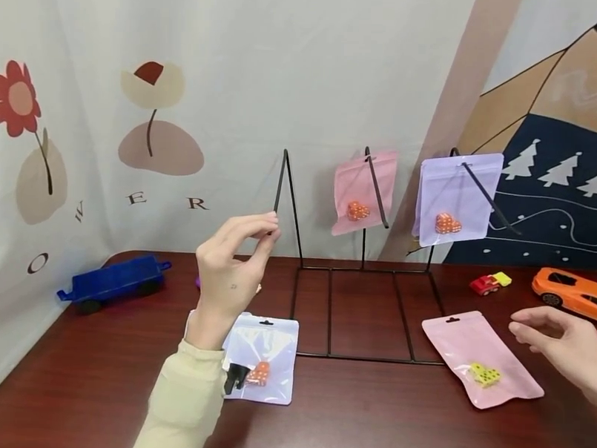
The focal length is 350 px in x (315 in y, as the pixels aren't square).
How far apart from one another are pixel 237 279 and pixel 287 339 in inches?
9.43

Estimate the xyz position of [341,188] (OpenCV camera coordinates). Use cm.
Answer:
(6.1, -5.8, 50.7)

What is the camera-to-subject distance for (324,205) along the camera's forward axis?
61.5 cm

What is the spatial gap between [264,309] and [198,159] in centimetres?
30.4

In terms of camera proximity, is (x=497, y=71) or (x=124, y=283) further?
(x=124, y=283)

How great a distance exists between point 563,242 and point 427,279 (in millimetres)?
247

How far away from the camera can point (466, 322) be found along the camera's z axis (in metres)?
0.56

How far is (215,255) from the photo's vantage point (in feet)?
1.08

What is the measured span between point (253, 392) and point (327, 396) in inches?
3.98

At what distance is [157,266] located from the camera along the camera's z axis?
654mm

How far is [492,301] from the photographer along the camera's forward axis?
61.3 cm

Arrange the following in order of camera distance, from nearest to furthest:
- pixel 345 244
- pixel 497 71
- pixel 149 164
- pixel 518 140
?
pixel 497 71, pixel 518 140, pixel 149 164, pixel 345 244

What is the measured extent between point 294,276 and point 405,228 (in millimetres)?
231

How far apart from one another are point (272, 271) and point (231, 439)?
12.70 inches

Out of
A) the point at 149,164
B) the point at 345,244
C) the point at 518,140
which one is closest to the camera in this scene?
the point at 518,140

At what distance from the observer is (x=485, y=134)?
53.0 cm

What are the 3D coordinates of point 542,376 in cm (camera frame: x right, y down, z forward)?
(33.4, 23.2, 48.6)

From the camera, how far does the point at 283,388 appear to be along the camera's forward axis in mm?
477

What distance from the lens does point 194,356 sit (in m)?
0.34

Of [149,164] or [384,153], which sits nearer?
[384,153]

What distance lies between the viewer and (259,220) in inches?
13.76

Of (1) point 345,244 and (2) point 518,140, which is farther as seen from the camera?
(1) point 345,244

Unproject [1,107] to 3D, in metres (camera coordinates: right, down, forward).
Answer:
(-0.338, -0.146, 0.390)
